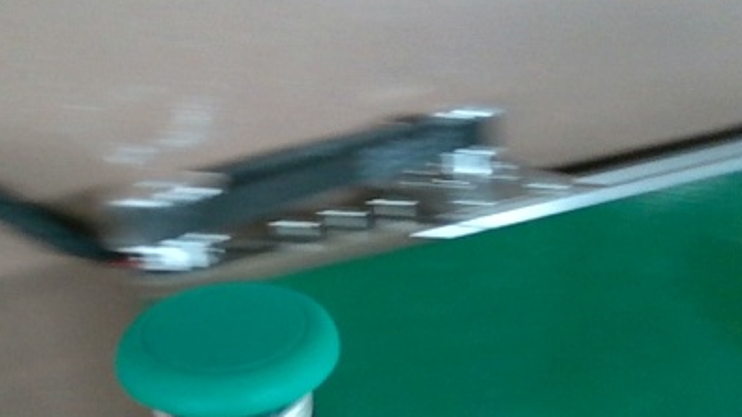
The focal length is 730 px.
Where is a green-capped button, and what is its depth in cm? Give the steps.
Position in the image: (233, 352)
Endpoints: (117, 353), (337, 353)
Apparent span = 337 - 117 = 220 px
True span ~ 3.6 cm
Depth = focal length * true span / apparent span = 730 * 3.6 / 220 = 11.9 cm
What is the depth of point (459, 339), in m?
0.217
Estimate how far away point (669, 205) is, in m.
0.222
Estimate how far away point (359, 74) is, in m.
0.256
